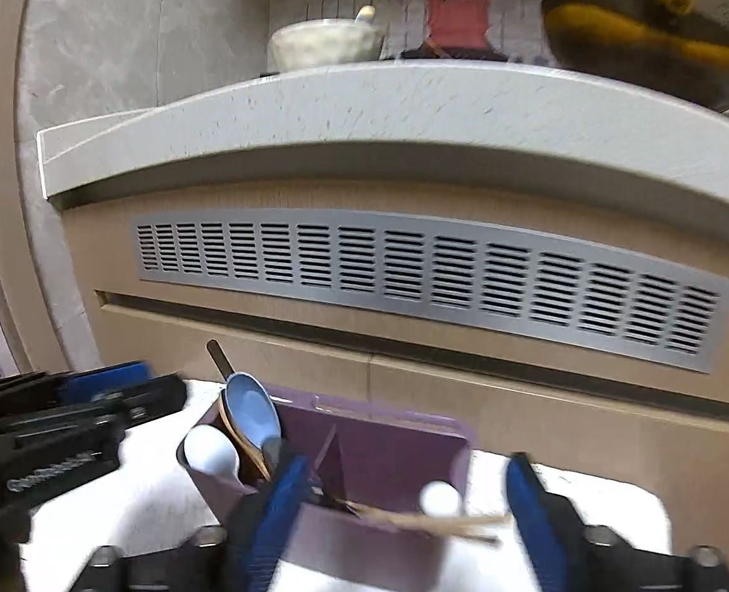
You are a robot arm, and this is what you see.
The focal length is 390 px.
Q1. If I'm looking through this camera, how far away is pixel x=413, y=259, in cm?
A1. Maybe 28.1 cm.

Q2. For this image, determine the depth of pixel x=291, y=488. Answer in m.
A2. Approximately 0.096 m.

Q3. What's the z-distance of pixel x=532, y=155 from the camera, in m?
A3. It's roughly 0.222 m from the lens.

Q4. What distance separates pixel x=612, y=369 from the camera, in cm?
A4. That's 24.7 cm.

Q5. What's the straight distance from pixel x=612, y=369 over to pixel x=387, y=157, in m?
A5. My estimate is 0.227 m.

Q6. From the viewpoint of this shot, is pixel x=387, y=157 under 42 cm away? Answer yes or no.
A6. yes

